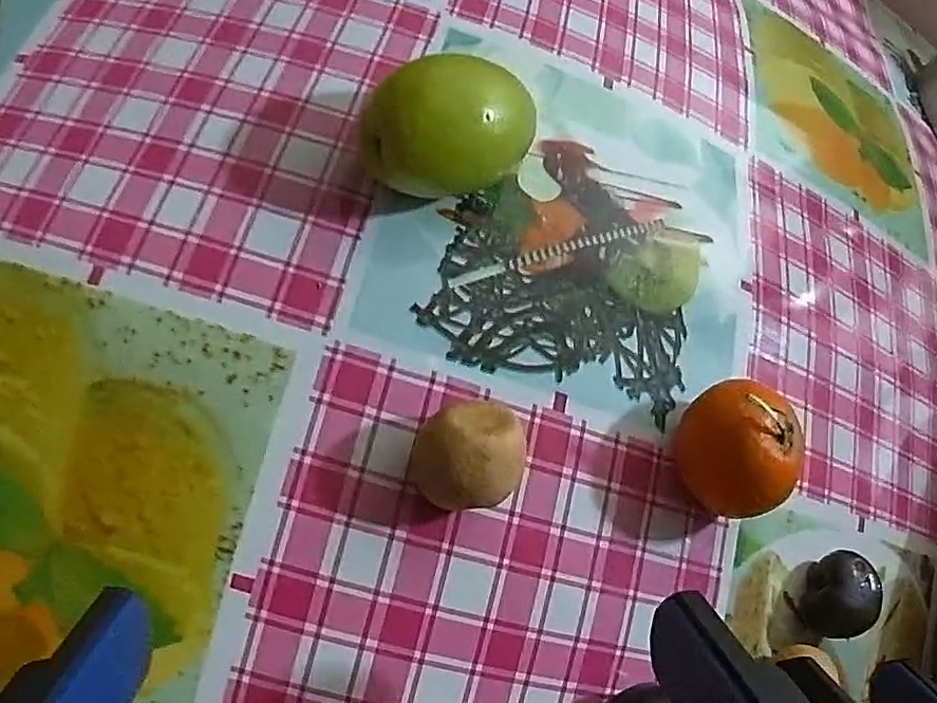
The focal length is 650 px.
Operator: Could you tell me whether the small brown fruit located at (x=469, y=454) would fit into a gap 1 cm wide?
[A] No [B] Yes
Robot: A
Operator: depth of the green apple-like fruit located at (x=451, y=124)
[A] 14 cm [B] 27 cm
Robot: A
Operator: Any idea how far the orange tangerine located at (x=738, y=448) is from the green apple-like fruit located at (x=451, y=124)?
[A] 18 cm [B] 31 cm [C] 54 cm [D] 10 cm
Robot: D
